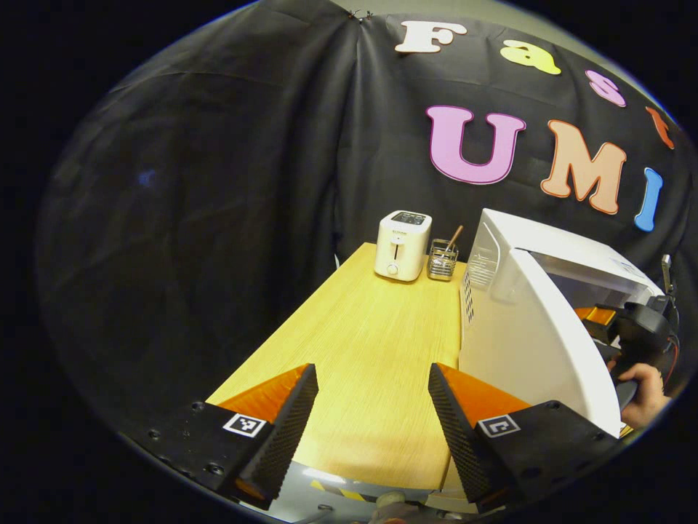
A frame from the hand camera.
1. Which one is farther, camera-wise: the white toaster at (x=402, y=245) or the wooden table at (x=362, y=349)?
a: the wooden table
b: the white toaster
b
2. What distance is the white microwave oven at (x=528, y=306) from the camera at?
a: 14 in
b: 7 in
b
3. When you look at this picture and think about how far things are from the camera, which would you say is nearer, the spot at (x=306, y=153) or the spot at (x=323, y=217)?
a: the spot at (x=323, y=217)
b: the spot at (x=306, y=153)
b
4. What is the direct line distance between the spot at (x=359, y=422) and the wooden table at (x=362, y=349)?
a: 6 in
b: 10 in
c: 18 in
d: 3 in
a
5. how far is it the white toaster at (x=402, y=245) to the white microwave oven at (x=528, y=306)
a: 3 in
b: 9 in
c: 5 in
d: 15 in
d
6. How much further from the lens than the spot at (x=271, y=348) is the spot at (x=452, y=282)?
a: 41 in
b: 20 in
c: 10 in
c
7. Along the viewing direction, how far away is the spot at (x=359, y=422)?
a: 13 in
b: 9 in
b
8. In three-dimensional space, how far apart are the spot at (x=306, y=153) and the spot at (x=540, y=151)?
a: 16 in
b: 51 in
c: 28 in
c
